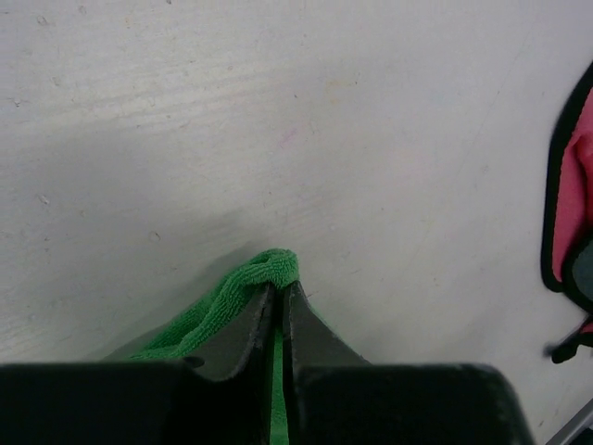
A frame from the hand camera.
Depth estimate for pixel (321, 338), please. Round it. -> 9 centimetres.
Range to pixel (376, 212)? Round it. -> 20 centimetres.
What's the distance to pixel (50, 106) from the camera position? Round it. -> 13 centimetres.
